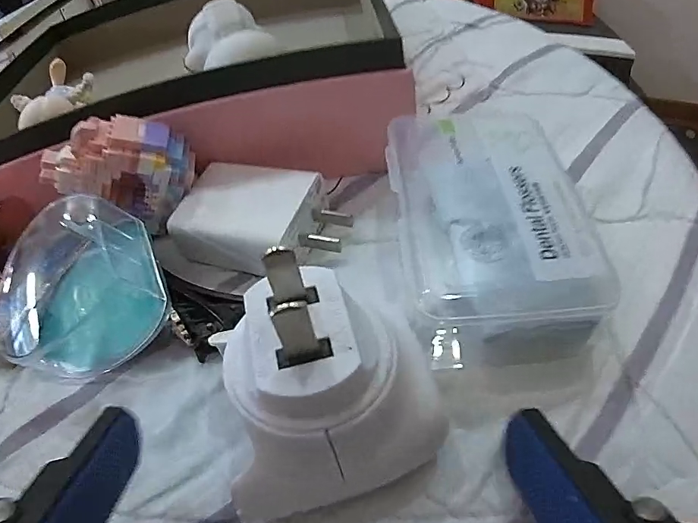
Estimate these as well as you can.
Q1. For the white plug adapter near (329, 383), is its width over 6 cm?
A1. No.

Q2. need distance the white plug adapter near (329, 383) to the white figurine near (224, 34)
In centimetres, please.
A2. 20.5 cm.

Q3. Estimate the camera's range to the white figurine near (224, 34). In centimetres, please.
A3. 21.4 cm.

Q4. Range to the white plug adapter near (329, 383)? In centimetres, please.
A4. 8.2 cm.

